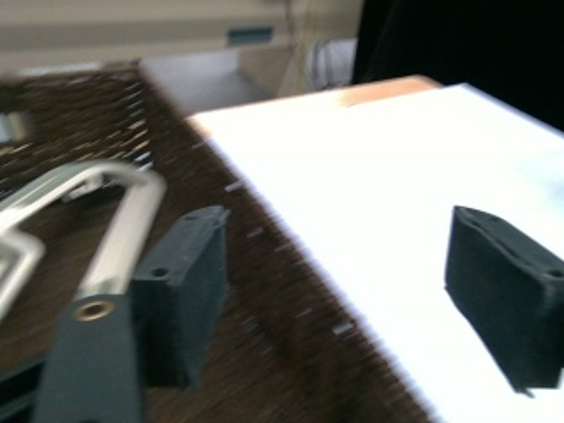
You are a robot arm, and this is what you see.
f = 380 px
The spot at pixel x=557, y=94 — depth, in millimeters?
about 871 mm
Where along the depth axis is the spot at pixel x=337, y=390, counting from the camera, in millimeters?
about 185 mm
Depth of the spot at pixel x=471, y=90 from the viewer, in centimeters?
about 70.3 cm
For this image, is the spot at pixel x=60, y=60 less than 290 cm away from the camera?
yes
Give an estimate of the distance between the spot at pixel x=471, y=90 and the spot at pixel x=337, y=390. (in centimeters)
about 69.0 cm
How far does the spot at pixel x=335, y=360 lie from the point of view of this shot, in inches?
about 6.9 in
